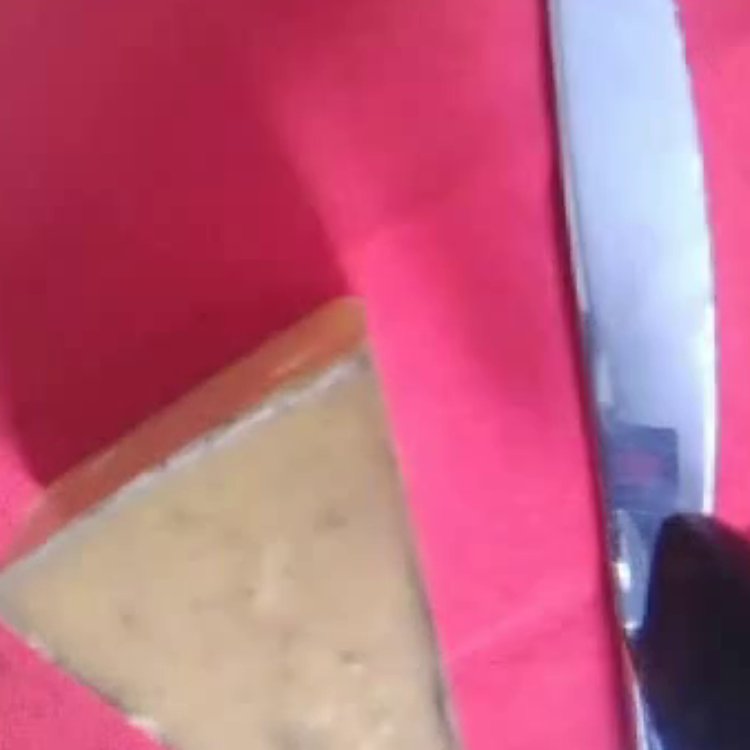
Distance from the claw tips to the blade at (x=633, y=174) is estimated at 66 mm.
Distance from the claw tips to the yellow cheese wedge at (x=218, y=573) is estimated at 10 mm.
